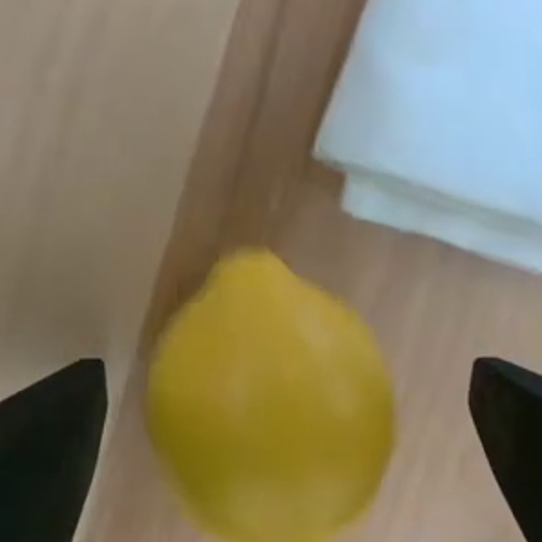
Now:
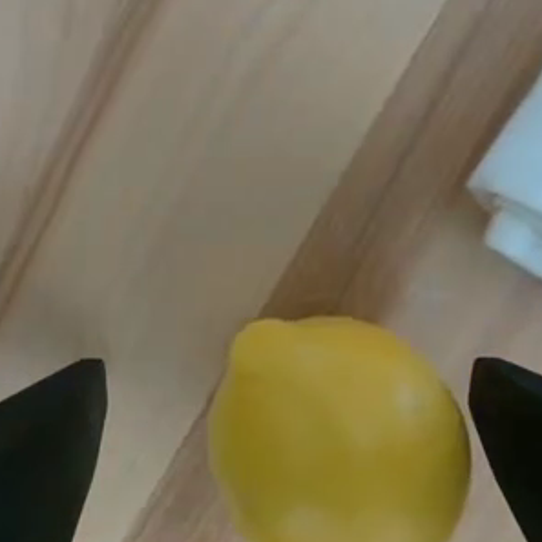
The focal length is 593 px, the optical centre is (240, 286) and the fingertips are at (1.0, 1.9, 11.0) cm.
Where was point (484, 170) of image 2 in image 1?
[324, 141]
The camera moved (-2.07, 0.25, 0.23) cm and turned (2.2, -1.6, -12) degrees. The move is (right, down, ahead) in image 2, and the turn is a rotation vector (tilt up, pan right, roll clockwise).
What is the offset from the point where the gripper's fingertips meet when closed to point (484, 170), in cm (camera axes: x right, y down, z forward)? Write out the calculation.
In image 1: (324, 141)
Lens distortion: small
Corrected for the turn = (324, 141) rotated by (-2.2, 1.6, 12) degrees = (366, 186)
Disparity in x = 366 − 484 = -118 px
Pixels from centre = 366 − 240 = 126 px
Depth = (focal length × move right − pixels from centre × move ahead) ÷ disparity = (593 × (-2.07) − 126 × 0.23) ÷ (-118) = (-1227.51 − 28.98) ÷ (-118) = -1256.49 ÷ (-118) = 10.6 cm
Right of the camera = (x − centre x) × depth ÷ focal length = (484 − 240) × 10.6 ÷ 593 = 4.4 cm
Down from the camera = (y − centre y) × depth ÷ focal length = (170 − 286) × 10.6 ÷ 593 = -2.1 cm
From the fingertips = (right, down, depth) − fingertips = (4.4, -2.1, 10.6) − (1.0, 1.9, 11.0) = (3.4, -4.0, -0.4) cm
Between the fingers? no
